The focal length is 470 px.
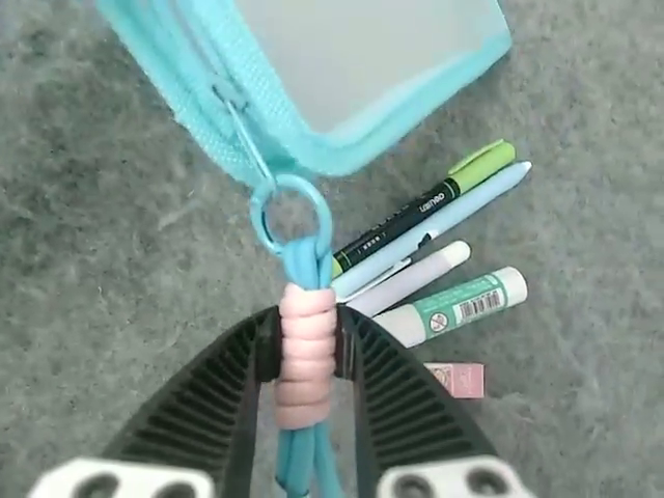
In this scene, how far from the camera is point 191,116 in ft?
0.442

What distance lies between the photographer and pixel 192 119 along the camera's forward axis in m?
0.135

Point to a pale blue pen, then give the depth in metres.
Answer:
(467,202), 0.248 metres

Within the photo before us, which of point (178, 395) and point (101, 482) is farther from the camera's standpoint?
point (178, 395)

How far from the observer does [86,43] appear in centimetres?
21.8

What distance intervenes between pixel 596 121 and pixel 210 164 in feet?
0.737

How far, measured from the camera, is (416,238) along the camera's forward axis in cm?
23.8

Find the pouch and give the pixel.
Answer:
(353, 52)

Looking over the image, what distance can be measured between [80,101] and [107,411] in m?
0.140

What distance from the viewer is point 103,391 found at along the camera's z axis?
20.7cm

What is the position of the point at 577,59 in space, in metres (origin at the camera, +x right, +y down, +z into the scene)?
(0.141, -0.114, 0.282)

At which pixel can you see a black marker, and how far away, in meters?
(425, 202), 0.240 meters

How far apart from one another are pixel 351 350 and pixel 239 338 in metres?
0.029

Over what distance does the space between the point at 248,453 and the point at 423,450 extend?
0.117 feet

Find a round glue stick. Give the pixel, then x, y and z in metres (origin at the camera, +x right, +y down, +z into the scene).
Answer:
(458, 306), at (0.057, 0.028, 0.231)

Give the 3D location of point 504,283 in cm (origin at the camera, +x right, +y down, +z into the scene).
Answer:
(8.3, 1.8, 23.9)

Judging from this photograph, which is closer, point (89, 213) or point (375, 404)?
point (375, 404)

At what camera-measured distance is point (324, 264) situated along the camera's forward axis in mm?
128

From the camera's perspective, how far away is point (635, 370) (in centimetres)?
26.8

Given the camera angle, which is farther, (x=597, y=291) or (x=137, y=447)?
(x=597, y=291)

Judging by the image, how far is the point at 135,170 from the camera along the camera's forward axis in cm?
21.8

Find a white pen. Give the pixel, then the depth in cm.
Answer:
(414, 275), 23.6 cm

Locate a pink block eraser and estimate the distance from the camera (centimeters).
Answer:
[458,379], 22.9 centimeters
